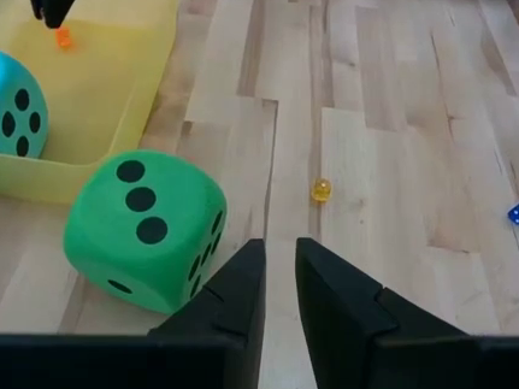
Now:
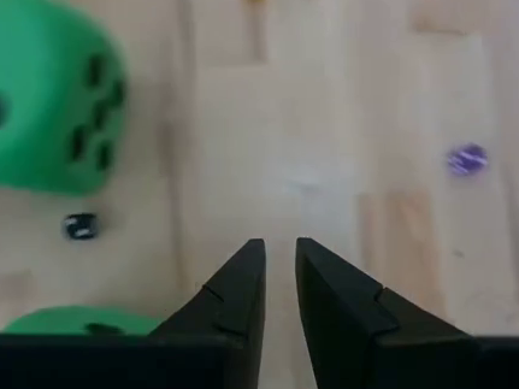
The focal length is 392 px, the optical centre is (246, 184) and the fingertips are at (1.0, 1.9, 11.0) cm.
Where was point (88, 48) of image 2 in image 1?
[220, 207]
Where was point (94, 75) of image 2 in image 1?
[214, 225]
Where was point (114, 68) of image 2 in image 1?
[222, 225]
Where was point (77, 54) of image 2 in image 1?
[214, 208]
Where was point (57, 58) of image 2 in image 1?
[205, 207]
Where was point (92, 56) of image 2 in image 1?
[219, 212]
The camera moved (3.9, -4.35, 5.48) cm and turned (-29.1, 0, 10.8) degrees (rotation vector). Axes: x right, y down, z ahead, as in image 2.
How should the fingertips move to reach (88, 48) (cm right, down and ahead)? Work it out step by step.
Same point in image 1: (220, 207)
Lens distortion: small
With the camera's turn undone = (220, 207) rotated by (29.1, 0, -10.8) degrees = (202, 2)
Disparity in x = 202 - 88 = 114 px
Pixels from centre = 202 - 246 = -44 px
Depth = (focal length * move right - pixels from centre * move ahead) / disparity = (392 * 3.9 - (-44) * 5.48) / 114 = (1528.8 - (-241.12)) / 114 = 1769.92 / 114 = 15.5 cm
Right of the camera = (x - centre x) * depth / focal length = (88 - 246) * 15.5 / 392 = -6.2 cm
Down from the camera = (y - centre y) * depth / focal length = (48 - 184) * 15.5 / 392 = -5.4 cm
Offset = (right, down, depth) - fingertips = (-6.2, -5.4, 15.5) - (1.0, 1.9, 11.0) = (-7.2, -7.3, 4.5) cm
Between the fingers? no
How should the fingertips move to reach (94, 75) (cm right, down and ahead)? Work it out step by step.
Same point in image 1: (214, 225)
Lens distortion: small
With the camera's turn undone = (214, 225) rotated by (29.1, 0, -10.8) degrees = (200, 24)
Disparity in x = 200 - 94 = 106 px
Pixels from centre = 200 - 246 = -46 px
Depth = (focal length * move right - pixels from centre * move ahead) / disparity = (392 * 3.9 - (-46) * 5.48) / 106 = (1528.8 - (-252.08)) / 106 = 1780.88 / 106 = 16.8 cm
Right of the camera = (x - centre x) * depth / focal length = (94 - 246) * 16.8 / 392 = -6.5 cm
Down from the camera = (y - centre y) * depth / focal length = (75 - 184) * 16.8 / 392 = -4.7 cm
Offset = (right, down, depth) - fingertips = (-6.5, -4.7, 16.8) - (1.0, 1.9, 11.0) = (-7.5, -6.6, 5.8) cm
Between the fingers? no
